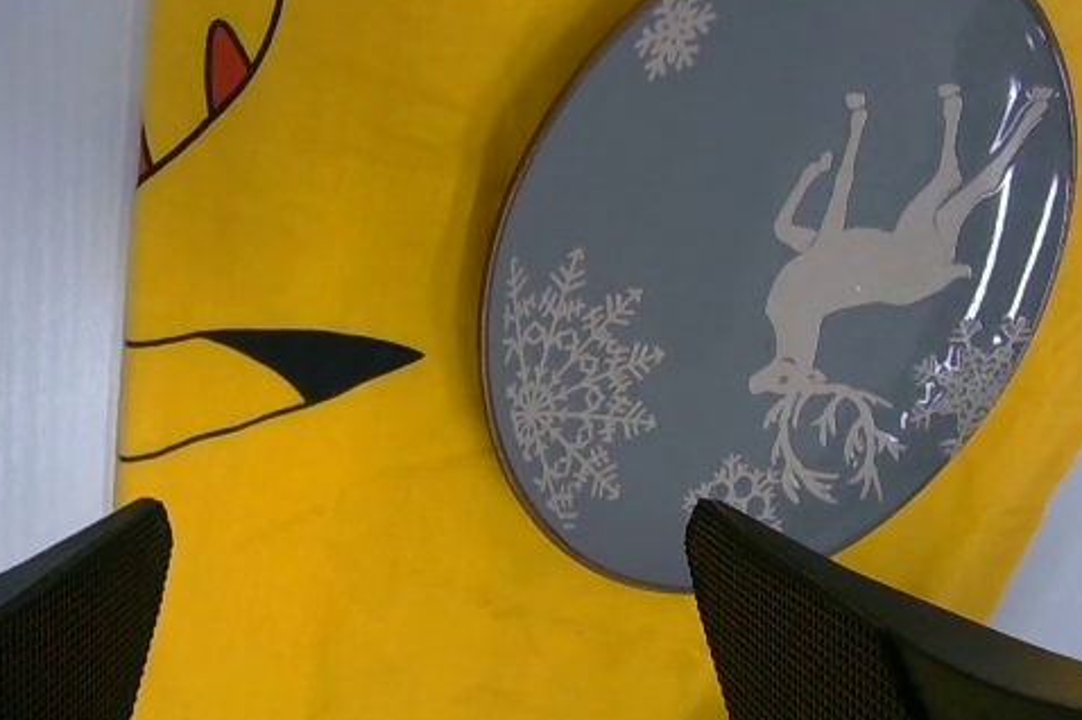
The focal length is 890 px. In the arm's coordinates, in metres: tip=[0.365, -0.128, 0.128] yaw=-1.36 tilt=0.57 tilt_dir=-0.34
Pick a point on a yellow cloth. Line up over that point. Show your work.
Yellow cloth: pixel (394, 691)
Spot straight below the gripper: (303, 337)
Gap right in the picture ≈ 0.026 m
Gap up in the picture ≈ -0.132 m
Picture right, in the arm's axes = (cos(yaw), sin(yaw)) = (cos(-1.36), sin(-1.36)) = (0.209, -0.978)
Picture up, in the arm's axes = (-sin(yaw), cos(yaw)) = (0.978, 0.209)
Move = gap right × picture right + gap up × picture up = 0.026 × (0.209, -0.978) + (-0.132) × (0.978, 0.209) = (-0.124, -0.053) m
Target = tip + move = (0.365, -0.128) + (-0.124, -0.053) = (0.241, -0.181) m
Length of the move = √((-0.124)² + (-0.053)²) = 0.135 m
Lined up to begin with (within 0.02 m)? 0.135 ≥ 0.02, so no
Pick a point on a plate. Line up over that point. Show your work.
Plate: pixel (784, 227)
Spot straight below the gripper: (303, 337)
Gap right in the picture ≈ 0.151 m
Gap up in the picture ≈ 0.023 m
Picture right, in the arm's axes = (cos(yaw), sin(yaw)) = (cos(-1.36), sin(-1.36)) = (0.209, -0.978)
Picture up, in the arm's axes = (-sin(yaw), cos(yaw)) = (0.978, 0.209)
Move = gap right × picture right + gap up × picture up = 0.151 × (0.209, -0.978) + 0.023 × (0.978, 0.209) = (0.054, -0.143) m
Target = tip + move = (0.365, -0.128) + (0.054, -0.143) = (0.419, -0.271) m
Length of the move = √(0.054² + (-0.143)²) = 0.153 m
Lined up to begin with (within 0.02 m)? 0.153 ≥ 0.02, so no
